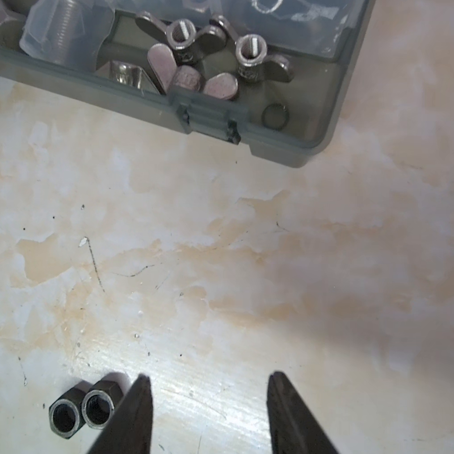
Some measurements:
The remaining forward travel before the fingers are even with the black nut @ (65,411) is 4.9 centimeters.
To face the black nut @ (65,411) head-on, the hand should translate 8.3 centimeters left and 8.6 centimeters down.
